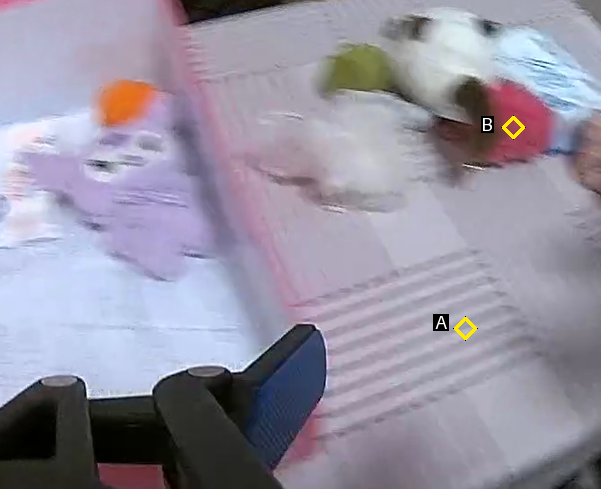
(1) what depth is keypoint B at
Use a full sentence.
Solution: From the lens, keypoint B is about 15.5 inches away.
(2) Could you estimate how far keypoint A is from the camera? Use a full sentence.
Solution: Keypoint A appears at a camera distance of 13.8 inches.
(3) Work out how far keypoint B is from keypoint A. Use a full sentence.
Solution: Keypoint A lies at a distance from keypoint B of about 5.1 inches.
